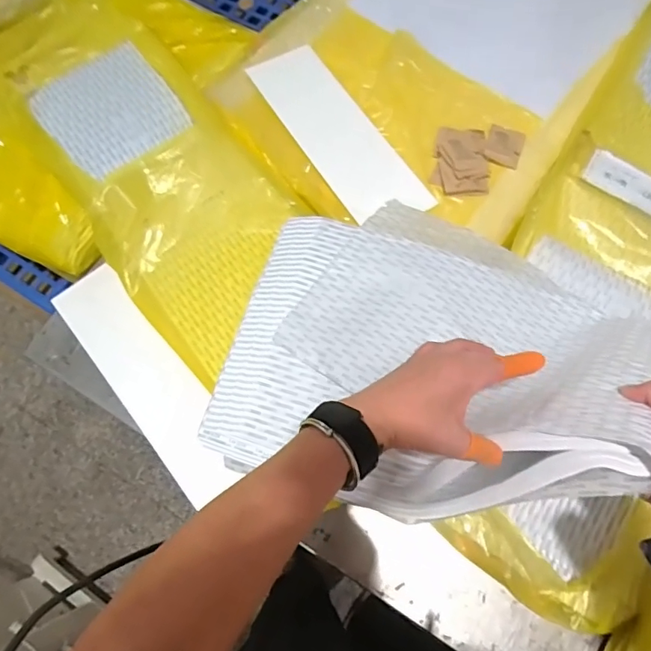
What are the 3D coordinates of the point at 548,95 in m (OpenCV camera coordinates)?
(0.400, -0.412, 0.886)

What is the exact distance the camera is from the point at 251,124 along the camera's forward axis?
2.286 ft

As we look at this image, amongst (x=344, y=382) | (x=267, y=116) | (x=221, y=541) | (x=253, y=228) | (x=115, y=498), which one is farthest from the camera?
(x=115, y=498)

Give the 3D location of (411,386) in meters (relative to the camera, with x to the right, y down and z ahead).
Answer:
(0.067, 0.048, 0.387)

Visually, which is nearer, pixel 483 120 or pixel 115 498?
pixel 483 120

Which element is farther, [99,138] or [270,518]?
[99,138]

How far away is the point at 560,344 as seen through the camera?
559 mm

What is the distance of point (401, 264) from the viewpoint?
583 mm

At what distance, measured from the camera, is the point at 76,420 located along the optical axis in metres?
1.401

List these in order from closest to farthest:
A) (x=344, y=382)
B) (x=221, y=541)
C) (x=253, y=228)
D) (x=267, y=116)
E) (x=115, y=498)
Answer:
(x=221, y=541) < (x=344, y=382) < (x=253, y=228) < (x=267, y=116) < (x=115, y=498)

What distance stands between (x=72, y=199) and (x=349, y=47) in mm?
463

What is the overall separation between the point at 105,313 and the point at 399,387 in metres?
0.437

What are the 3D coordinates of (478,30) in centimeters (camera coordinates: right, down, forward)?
(25.9, -49.9, 83.8)

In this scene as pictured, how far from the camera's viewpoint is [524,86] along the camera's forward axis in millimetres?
884

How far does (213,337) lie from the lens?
23.53 inches

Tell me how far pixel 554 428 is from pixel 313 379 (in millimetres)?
246

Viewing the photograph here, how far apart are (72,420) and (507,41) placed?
1388mm

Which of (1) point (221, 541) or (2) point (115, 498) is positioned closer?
(1) point (221, 541)

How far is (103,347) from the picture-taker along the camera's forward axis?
2.121 ft

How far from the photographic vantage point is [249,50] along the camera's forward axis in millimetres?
755

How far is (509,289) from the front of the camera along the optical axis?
23.35 inches

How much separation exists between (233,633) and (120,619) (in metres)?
0.067

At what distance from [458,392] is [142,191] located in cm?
47.7
